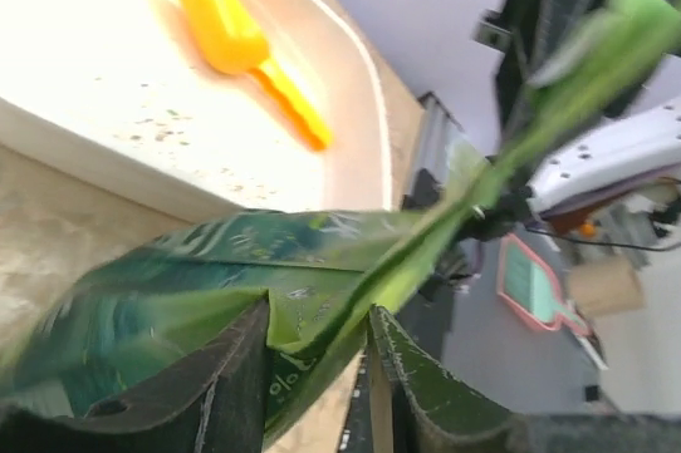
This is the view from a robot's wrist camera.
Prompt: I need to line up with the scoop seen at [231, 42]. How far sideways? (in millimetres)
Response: 91 millimetres left

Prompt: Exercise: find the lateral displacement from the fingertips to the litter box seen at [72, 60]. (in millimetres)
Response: 194 millimetres left

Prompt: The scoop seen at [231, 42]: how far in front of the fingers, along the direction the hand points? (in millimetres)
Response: 331 millimetres

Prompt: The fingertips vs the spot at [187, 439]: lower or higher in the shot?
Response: higher

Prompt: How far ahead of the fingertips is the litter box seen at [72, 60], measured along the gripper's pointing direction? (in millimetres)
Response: 256 millimetres

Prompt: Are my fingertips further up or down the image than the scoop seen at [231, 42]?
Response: down

